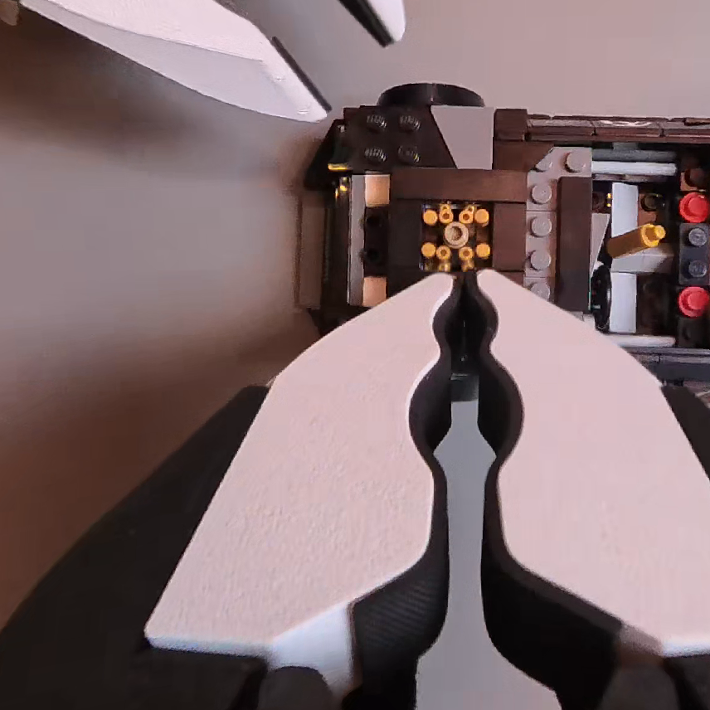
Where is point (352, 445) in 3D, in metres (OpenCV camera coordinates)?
(0.001, 0.011, 0.088)

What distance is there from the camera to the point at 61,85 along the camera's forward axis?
0.20 m

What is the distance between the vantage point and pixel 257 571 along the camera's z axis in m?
0.07

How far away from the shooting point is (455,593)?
7.20 inches

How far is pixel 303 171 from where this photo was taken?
0.19 metres

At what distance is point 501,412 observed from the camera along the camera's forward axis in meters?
0.10

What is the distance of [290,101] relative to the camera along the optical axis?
140 mm

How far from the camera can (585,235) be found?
0.15 meters

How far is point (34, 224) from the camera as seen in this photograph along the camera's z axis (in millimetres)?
205

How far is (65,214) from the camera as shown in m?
0.20
